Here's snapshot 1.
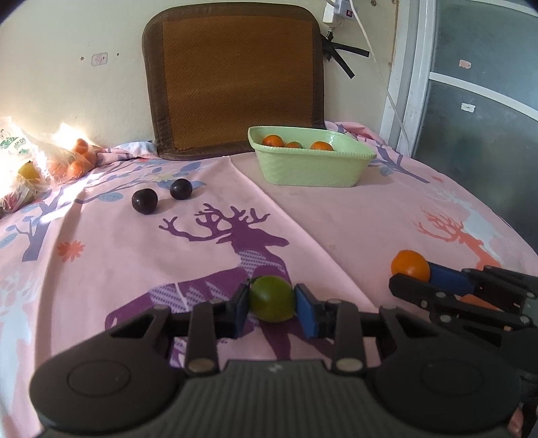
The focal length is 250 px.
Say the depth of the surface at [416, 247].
23.4cm.

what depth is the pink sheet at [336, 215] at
26.7cm.

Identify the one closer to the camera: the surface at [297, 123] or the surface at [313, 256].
The surface at [313, 256].

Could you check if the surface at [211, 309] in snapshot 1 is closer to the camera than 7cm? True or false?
False.

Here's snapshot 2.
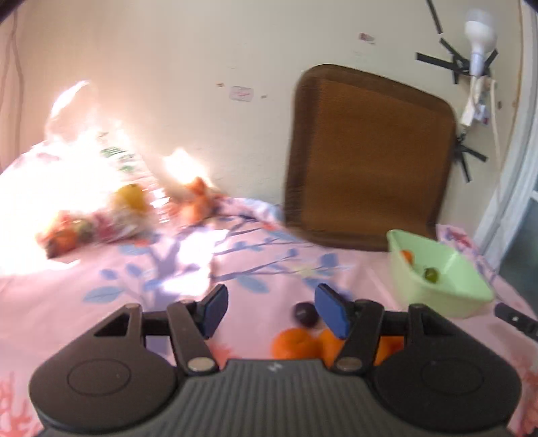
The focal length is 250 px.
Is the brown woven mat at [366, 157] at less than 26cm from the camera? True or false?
False.

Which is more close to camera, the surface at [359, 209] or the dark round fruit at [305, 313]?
The dark round fruit at [305, 313].

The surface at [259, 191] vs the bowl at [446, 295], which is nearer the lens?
The bowl at [446, 295].

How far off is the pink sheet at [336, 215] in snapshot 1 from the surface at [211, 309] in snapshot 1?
20.1cm.

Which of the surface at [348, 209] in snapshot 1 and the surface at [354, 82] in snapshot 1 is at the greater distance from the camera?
The surface at [354, 82] in snapshot 1.

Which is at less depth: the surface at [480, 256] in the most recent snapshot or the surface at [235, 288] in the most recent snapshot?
The surface at [235, 288] in the most recent snapshot.

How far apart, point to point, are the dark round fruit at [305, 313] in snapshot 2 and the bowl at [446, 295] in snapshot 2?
18.8cm.

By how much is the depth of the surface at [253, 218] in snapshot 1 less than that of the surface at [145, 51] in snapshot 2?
5.5cm.

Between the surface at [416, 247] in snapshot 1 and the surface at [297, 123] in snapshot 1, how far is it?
41.5cm.

